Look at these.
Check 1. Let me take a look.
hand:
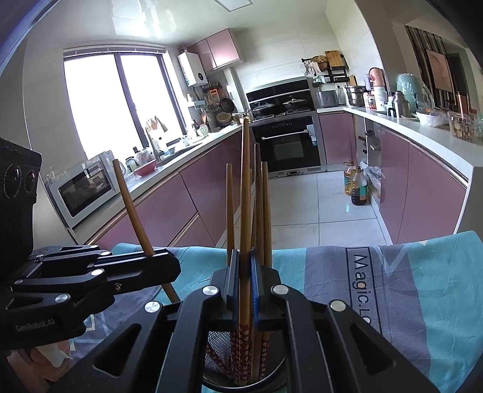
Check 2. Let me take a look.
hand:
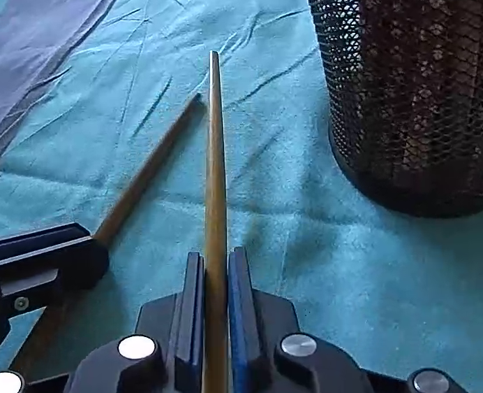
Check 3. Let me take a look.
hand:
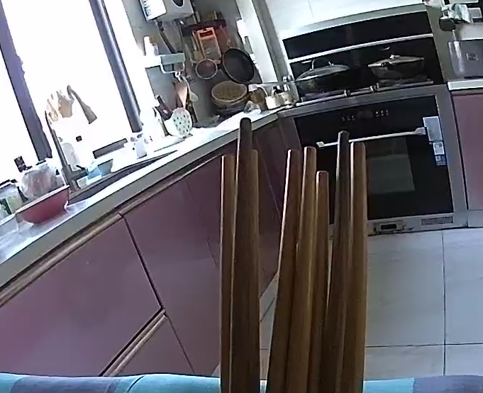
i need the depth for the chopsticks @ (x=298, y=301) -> 13 centimeters
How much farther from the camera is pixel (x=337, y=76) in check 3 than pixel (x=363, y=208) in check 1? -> 99 centimeters
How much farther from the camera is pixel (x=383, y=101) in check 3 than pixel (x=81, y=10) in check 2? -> 184 centimeters
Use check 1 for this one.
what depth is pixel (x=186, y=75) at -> 189 centimeters
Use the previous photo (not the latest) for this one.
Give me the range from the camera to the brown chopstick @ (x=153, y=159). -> 18 centimeters
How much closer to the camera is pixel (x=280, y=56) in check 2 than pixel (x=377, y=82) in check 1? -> 72 centimeters
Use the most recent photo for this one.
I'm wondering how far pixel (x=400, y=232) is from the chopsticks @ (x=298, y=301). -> 234 centimeters
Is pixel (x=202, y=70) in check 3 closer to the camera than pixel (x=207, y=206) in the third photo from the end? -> no
